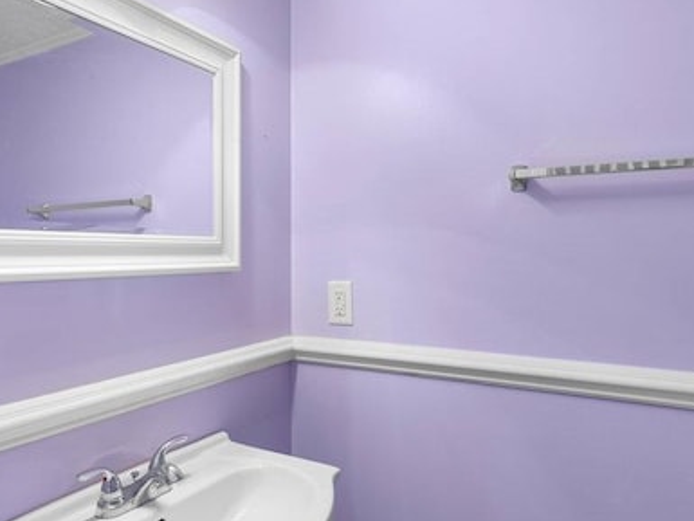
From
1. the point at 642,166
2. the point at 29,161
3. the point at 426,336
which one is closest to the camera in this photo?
the point at 29,161

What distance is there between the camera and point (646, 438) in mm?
1043

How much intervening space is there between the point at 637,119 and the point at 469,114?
1.12 feet

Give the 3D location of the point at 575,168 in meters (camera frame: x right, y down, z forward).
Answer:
(0.46, -0.18, 1.04)

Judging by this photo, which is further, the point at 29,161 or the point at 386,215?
the point at 386,215

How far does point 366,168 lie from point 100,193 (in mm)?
659

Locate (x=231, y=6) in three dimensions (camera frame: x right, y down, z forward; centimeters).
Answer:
(-28, -62, 123)

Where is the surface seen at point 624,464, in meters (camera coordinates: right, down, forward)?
(0.57, 0.42, 1.06)

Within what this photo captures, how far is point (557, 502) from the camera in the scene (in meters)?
1.12

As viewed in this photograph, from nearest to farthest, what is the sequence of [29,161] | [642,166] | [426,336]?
[29,161], [642,166], [426,336]

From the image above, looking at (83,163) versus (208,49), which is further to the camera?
(208,49)

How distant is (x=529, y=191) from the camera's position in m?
1.15

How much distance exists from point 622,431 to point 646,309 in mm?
257

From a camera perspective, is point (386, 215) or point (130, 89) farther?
point (386, 215)

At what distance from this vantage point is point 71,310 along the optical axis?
87 cm

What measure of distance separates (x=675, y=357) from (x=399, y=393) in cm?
60

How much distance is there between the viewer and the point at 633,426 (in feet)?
3.45

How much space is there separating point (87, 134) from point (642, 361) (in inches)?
46.2

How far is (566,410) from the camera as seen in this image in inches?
43.6

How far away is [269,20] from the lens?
4.45 ft

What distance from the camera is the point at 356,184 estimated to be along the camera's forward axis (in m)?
1.35

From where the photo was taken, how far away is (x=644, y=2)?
3.42ft

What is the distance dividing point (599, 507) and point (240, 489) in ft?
2.47
